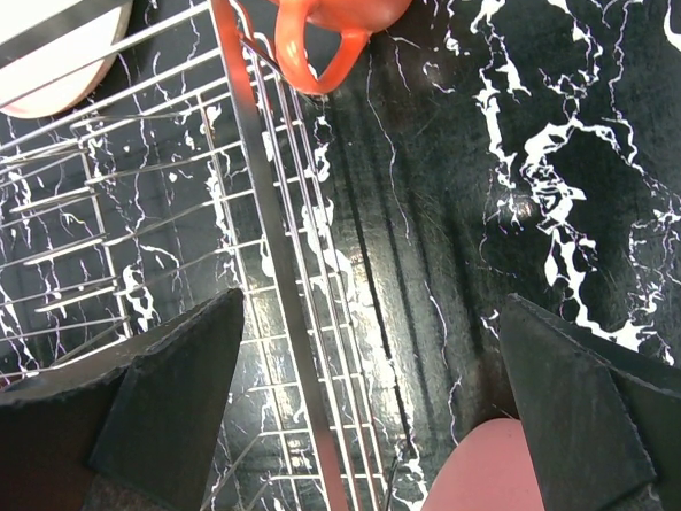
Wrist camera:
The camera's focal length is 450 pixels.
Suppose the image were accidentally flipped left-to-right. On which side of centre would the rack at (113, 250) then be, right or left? right
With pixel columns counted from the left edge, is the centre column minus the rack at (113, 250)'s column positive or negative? positive
